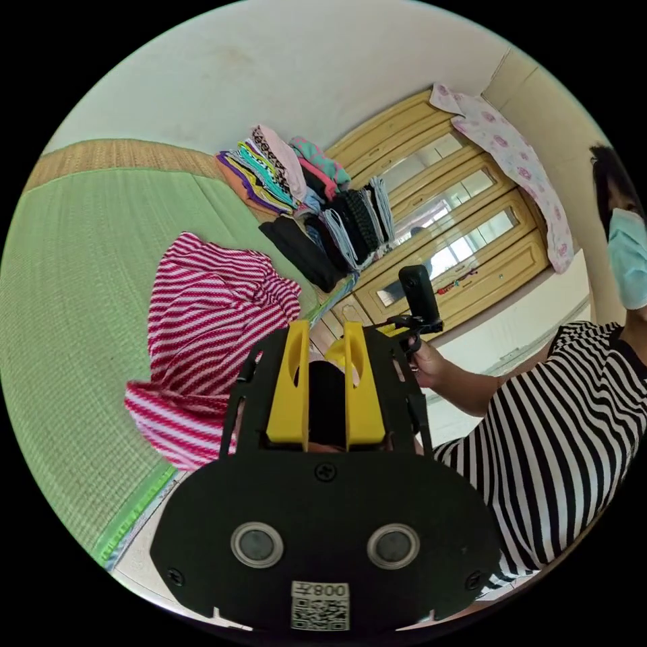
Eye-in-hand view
The spot at pixel (278, 240) lies at roughly 0.630 meters from the camera.
The distance from the camera to the spot at pixel (385, 247) is 0.991 meters.
The spot at pixel (284, 193) is at a depth of 0.684 meters.
The camera is separated from the spot at pixel (387, 175) by 1.028 meters.
Measured from the camera, the closer of the spot at pixel (296, 410) and the spot at pixel (202, 422) is the spot at pixel (296, 410).
The estimated depth of the spot at pixel (466, 302) from the camera is 1.238 meters.
The real-world distance between the spot at pixel (278, 240) and the spot at pixel (466, 302) is approximately 1.402 meters.
